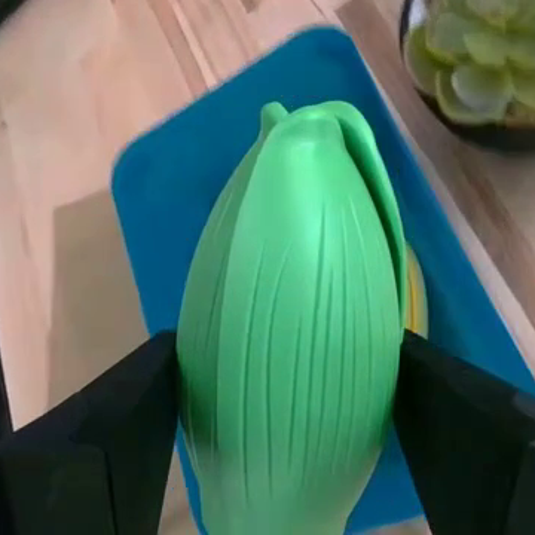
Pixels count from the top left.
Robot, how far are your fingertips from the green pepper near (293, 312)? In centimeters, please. 3 centimetres.
